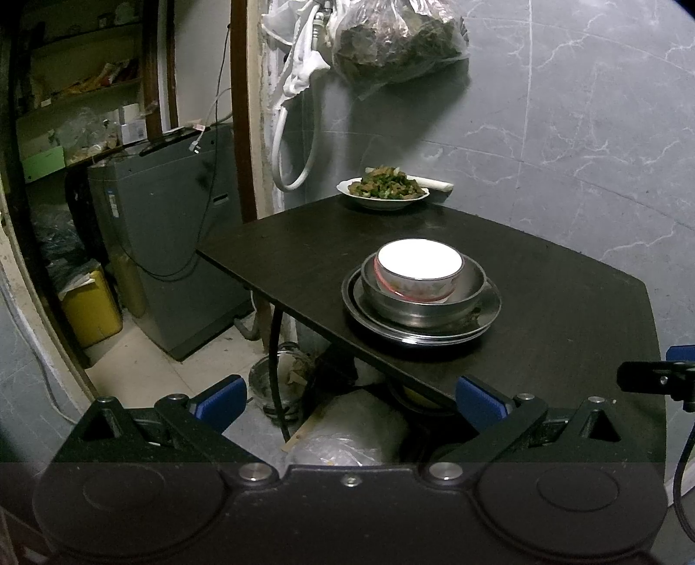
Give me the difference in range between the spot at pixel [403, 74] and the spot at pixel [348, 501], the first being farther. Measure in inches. Something like 18.5 in.
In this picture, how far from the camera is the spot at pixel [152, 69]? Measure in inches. I'd say 47.2 in.
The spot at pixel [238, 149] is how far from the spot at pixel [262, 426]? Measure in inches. Straight line: 36.0 in.
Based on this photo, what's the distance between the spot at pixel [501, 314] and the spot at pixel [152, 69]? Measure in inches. It's about 77.3 in.
